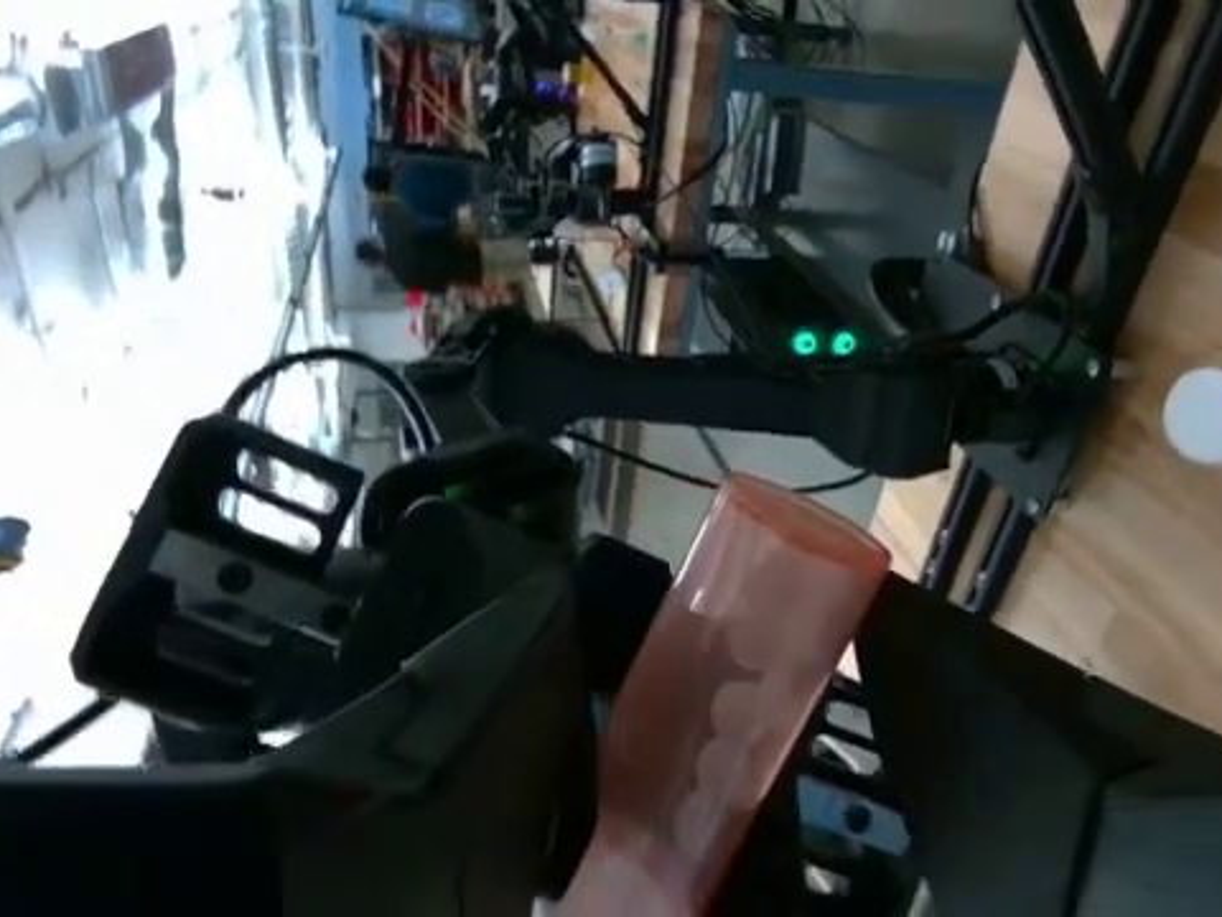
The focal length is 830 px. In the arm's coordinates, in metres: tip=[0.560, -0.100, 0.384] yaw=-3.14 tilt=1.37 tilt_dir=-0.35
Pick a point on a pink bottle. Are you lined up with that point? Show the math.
Pink bottle: pixel (782, 571)
Where the gripper would land if it went straight down: right of the picture
Offset right in the picture ≈ 0.015 m, ignoring height (the point only appears left of the landing spot because of the viewpoint)
Offset up in the picture ≈ 0.007 m
Picture right, in the arm's axes = (cos(yaw), sin(yaw)) = (cos(-3.14), sin(-3.14)) = (-1.000, -0.002)
Picture up, in the arm's axes = (-sin(yaw), cos(yaw)) = (0.002, -1.000)
Move = offset right · picture right + offset up · picture up = 0.015 · (-1.000, -0.002) + 0.007 · (0.002, -1.000) = (-0.015, -0.007) m
Goal = tip + move = (0.560, -0.100) + (-0.015, -0.007) = (0.545, -0.107) m
Distance to move = √((-0.015)² + (-0.007)²) = 0.017 m
Lined up (within 0.02 m)? 0.017 < 0.02, so yes
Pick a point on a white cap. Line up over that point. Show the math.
White cap: pixel (1213, 411)
Where the gripper would land if it went straight down: right of the picture
Offset right in the picture ≈ -0.224 m
Offset up in the picture ≈ 0.042 m
Picture right, in the arm's axes = (cos(yaw), sin(yaw)) = (cos(-3.14), sin(-3.14)) = (-1.000, -0.002)
Picture up, in the arm's axes = (-sin(yaw), cos(yaw)) = (0.002, -1.000)
Move = offset right · picture right + offset up · picture up = -0.224 · (-1.000, -0.002) + 0.042 · (0.002, -1.000) = (0.224, -0.042) m
Goal = tip + move = (0.560, -0.100) + (0.224, -0.042) = (0.784, -0.142) m
Distance to move = √(0.224² + (-0.042)²) = 0.228 m
Lined up before moving (within 0.02 m)? 0.228 ≥ 0.02, so no
